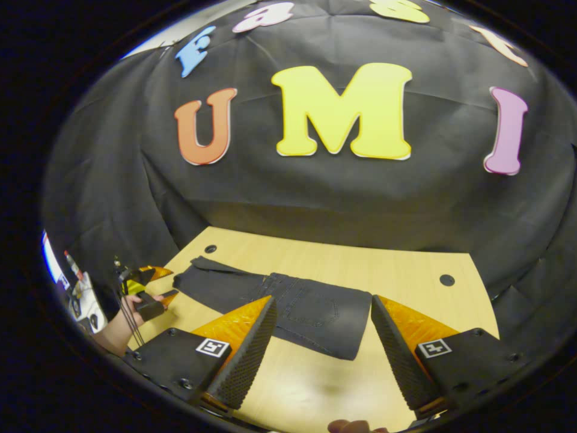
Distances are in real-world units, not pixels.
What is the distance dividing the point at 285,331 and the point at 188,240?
31.97 inches

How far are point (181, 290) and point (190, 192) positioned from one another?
0.475m

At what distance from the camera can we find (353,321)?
14.50 inches

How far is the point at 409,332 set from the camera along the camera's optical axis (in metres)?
0.074

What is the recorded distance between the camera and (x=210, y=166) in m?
0.689

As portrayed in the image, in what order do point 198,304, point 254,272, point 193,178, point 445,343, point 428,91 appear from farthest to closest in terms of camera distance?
point 193,178
point 254,272
point 198,304
point 428,91
point 445,343

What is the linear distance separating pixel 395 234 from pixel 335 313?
331 mm

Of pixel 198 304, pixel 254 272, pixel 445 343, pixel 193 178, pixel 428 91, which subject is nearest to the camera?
pixel 445 343

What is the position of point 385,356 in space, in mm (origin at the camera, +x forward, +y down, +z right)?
(267, 341, 186)

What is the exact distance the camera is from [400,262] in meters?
0.517

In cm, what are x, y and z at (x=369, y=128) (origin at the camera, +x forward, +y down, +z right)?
(39.4, -24.7, 18.5)

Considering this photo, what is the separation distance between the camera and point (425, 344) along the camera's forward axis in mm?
54

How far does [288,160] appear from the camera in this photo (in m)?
0.539

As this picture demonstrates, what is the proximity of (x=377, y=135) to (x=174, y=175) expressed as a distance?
818mm

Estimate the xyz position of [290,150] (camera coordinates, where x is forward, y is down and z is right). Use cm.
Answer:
(52.1, -21.4, 0.0)

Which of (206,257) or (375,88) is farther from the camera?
(206,257)

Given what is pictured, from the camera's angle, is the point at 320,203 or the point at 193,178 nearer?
the point at 320,203

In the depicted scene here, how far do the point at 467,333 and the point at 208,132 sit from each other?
2.706ft

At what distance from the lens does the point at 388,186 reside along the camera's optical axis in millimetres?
445

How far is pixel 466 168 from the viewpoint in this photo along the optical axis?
31.4cm

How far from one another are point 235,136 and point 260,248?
45.9 centimetres

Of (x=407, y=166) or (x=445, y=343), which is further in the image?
(x=407, y=166)

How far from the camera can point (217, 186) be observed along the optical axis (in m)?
0.712
